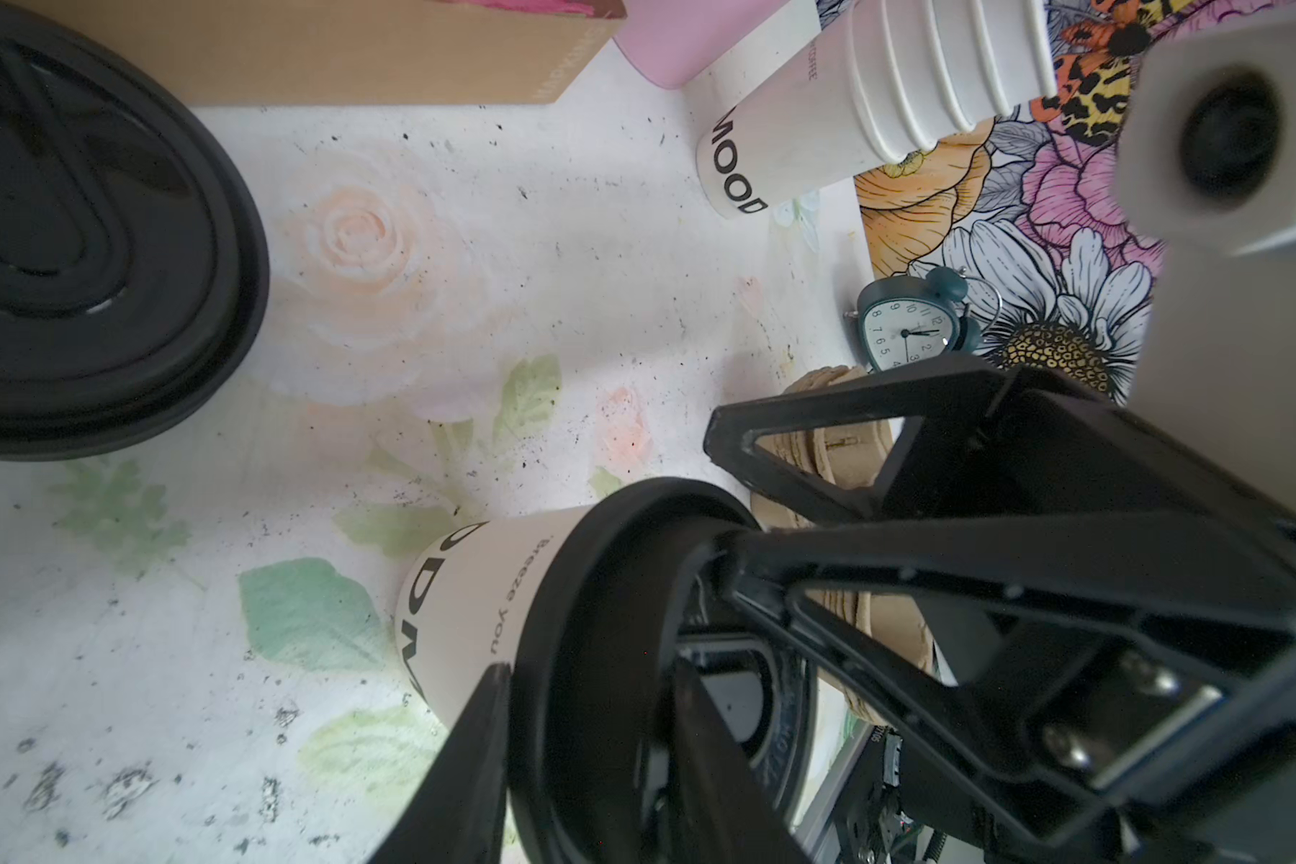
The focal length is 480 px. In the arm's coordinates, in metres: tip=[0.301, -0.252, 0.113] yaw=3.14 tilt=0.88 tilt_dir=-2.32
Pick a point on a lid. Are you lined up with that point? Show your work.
Lid: pixel (590, 636)
Where the gripper would land, going straight down: (592, 692)
Error right in the picture: about 0.001 m
Error up in the picture: about 0.010 m
Picture right, in the arm's axes = (cos(yaw), sin(yaw)) = (cos(3.14), sin(3.14)) = (-1.000, 0.002)
Picture up, in the arm's axes = (-sin(yaw), cos(yaw)) = (-0.002, -1.000)
Move = error right * picture right + error up * picture up = 0.001 * (-1.000, 0.002) + 0.010 * (-0.002, -1.000) = (-0.001, -0.010) m
New position = tip + move = (0.301, -0.252) + (-0.001, -0.010) = (0.300, -0.262) m
Length of the move = sqrt((-0.001)^2 + (-0.010)^2) = 0.010 m
Lined up (within 0.02 m)? 0.010 < 0.02, so yes
